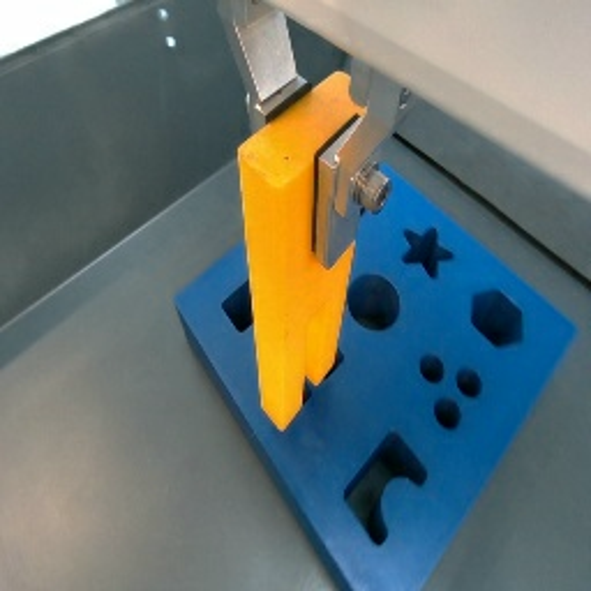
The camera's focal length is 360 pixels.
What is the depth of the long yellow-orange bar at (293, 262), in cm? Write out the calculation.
True size ~ 14.7 cm
Edges: (288, 423), (298, 103)
Apparent size = sqrt((298 - 288)**2 + (423 - 103)**2) = 320 px
Distance = focal length * true size / apparent size = 360 * 14.7 / 320 = 16.5 cm
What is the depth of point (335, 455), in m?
0.237
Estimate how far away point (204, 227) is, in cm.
39.6
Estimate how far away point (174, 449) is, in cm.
28.9
